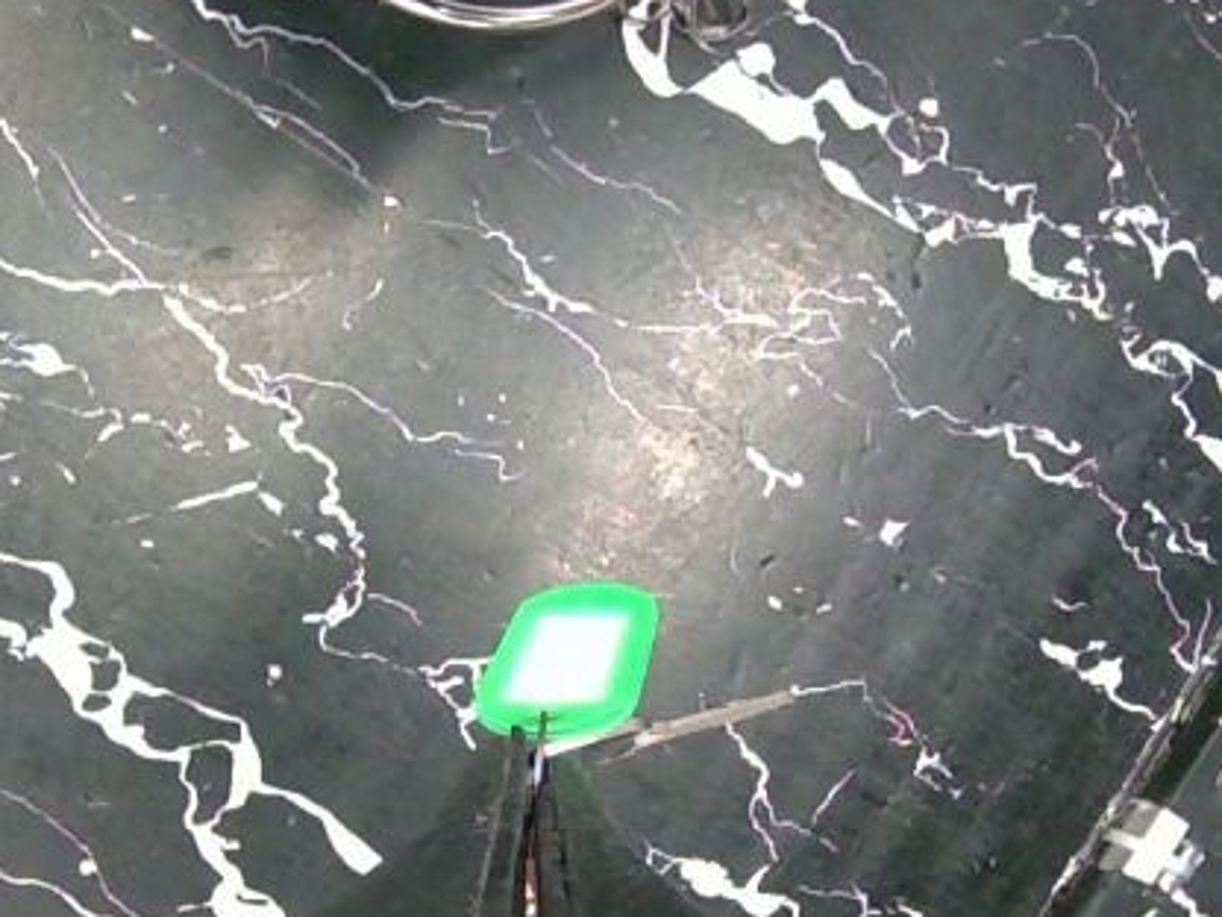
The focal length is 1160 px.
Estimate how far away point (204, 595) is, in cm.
25.3
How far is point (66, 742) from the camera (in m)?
0.25
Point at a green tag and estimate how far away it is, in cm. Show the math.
Position in the image: (574, 648)
Edges: (502, 644), (641, 680)
Size in the image = sqrt((641 - 502)^2 + (680 - 644)^2) = 144 px
Actual size ≈ 1.9 cm
Distance from the camera = focal length * actual size / size in the image = 1160 * 1.9 / 144 = 15.3 cm
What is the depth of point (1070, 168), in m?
0.27
